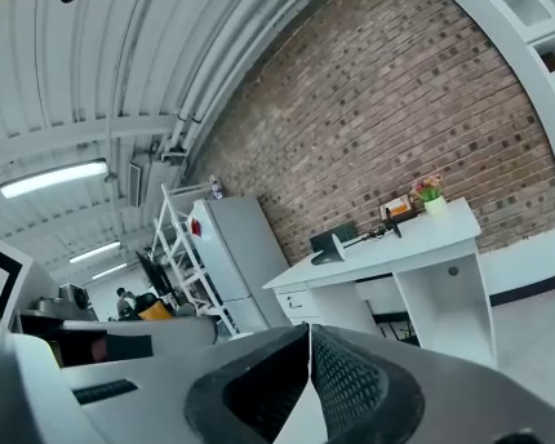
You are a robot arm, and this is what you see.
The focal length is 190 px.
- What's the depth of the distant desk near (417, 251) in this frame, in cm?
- Roughly 51.8 cm.
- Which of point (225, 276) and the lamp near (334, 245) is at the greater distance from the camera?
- Point (225, 276).
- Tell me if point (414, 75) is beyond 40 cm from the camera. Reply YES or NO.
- YES.
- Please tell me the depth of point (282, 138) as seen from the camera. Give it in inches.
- Roughly 60.7 in.
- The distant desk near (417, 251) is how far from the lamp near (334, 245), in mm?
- Roughly 375 mm.
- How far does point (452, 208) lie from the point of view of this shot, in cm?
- Roughly 68.3 cm.
